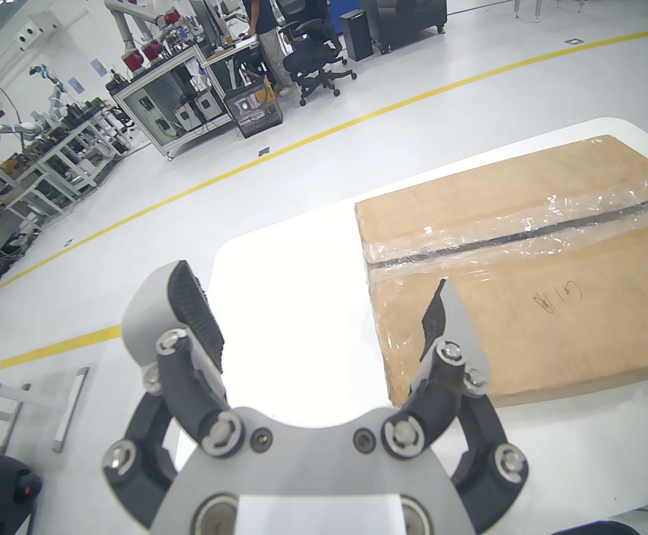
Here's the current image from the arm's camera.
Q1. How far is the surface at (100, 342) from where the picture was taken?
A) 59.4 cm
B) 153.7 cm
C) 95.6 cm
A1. B)

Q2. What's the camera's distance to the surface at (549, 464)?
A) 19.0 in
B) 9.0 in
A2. B)

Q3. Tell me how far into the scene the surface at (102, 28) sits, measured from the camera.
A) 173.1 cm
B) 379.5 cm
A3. B)

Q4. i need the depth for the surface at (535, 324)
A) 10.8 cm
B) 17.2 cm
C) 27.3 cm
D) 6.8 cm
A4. B)

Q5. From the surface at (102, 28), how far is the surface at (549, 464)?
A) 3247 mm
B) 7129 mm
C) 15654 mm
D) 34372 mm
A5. B)

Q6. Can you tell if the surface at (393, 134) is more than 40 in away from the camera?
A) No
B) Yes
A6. B)

